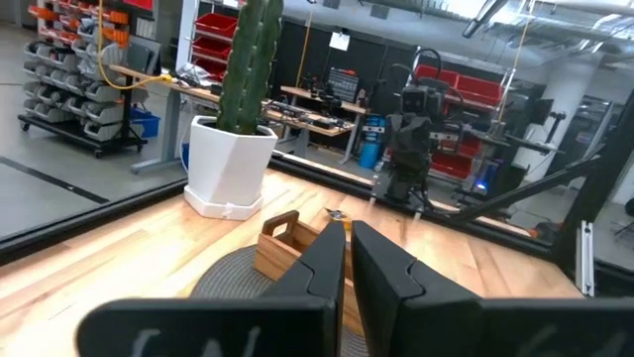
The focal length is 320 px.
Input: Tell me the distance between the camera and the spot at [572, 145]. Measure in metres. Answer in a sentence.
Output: In this image, the depth of the spot at [572, 145] is roughly 4.08m.
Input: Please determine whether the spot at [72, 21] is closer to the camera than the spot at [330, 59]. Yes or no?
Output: yes
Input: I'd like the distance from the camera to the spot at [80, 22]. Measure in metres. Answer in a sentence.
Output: The z-distance from the camera to the spot at [80, 22] is 2.40m.
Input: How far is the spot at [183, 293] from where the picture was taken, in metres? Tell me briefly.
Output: The spot at [183, 293] appears at a camera distance of 0.34m.
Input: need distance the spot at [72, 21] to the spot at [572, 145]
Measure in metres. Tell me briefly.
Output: The spot at [72, 21] and the spot at [572, 145] are 5.49m apart.
